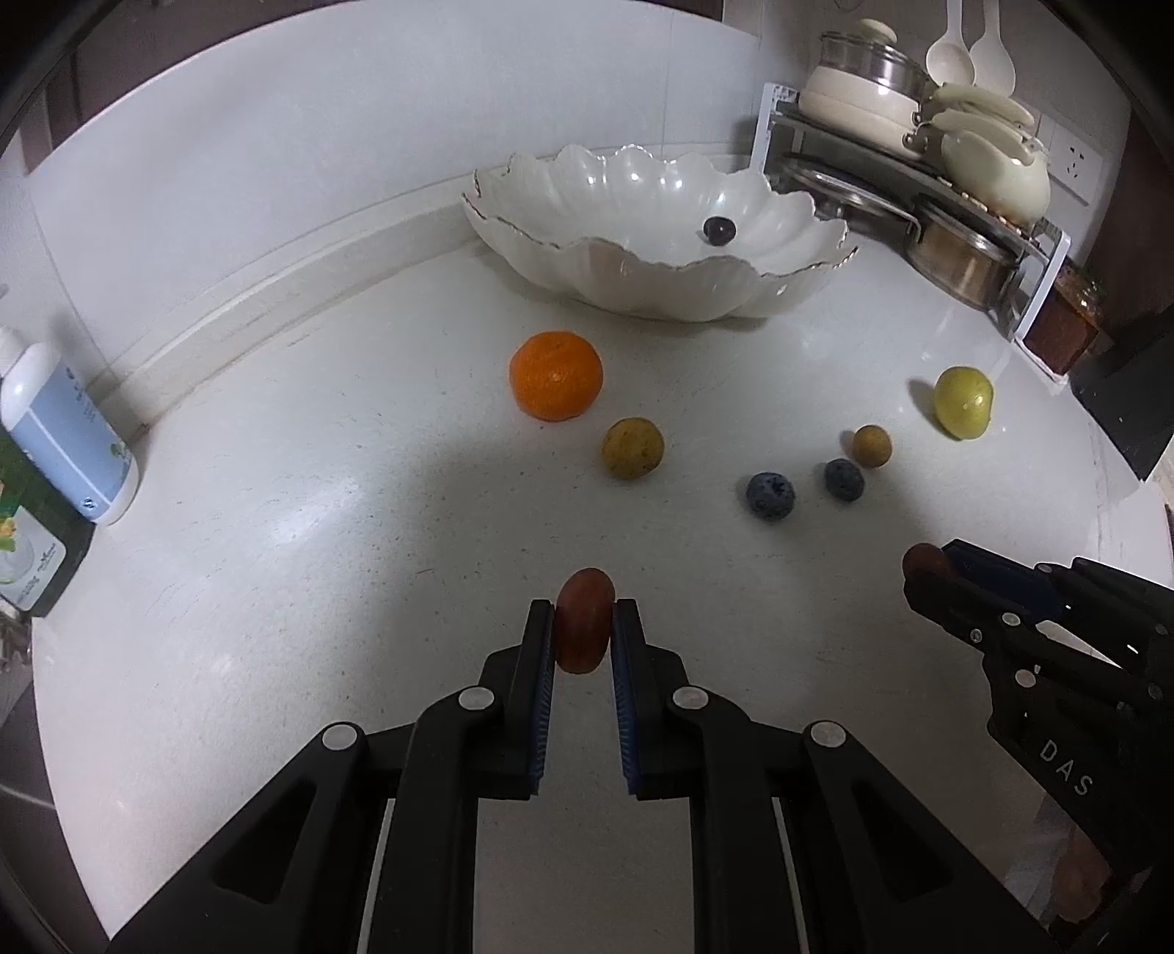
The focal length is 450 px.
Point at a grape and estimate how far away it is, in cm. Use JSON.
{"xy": [583, 621], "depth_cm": 11.3}
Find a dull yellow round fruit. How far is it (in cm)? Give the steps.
Pixel: (632, 448)
Opposite edges: (605, 469), (658, 427)
Size in pixels = √((658 - 605)² + (469 - 427)²) = 68 px
Real size ≈ 2.9 cm
Depth = focal length × real size / size in pixels = 450 × 2.9 / 68 = 19.2 cm
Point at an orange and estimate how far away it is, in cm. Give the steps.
Pixel: (556, 375)
Opposite edges: (511, 389), (601, 361)
Size in pixels = √((601 - 511)² + (389 - 361)²) = 94 px
Real size ≈ 4.4 cm
Depth = focal length × real size / size in pixels = 450 × 4.4 / 94 = 21.1 cm
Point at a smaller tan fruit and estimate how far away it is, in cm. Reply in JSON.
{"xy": [871, 446], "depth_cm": 19.8}
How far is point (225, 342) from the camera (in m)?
0.25
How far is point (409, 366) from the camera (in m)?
0.24
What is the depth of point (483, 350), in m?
0.25
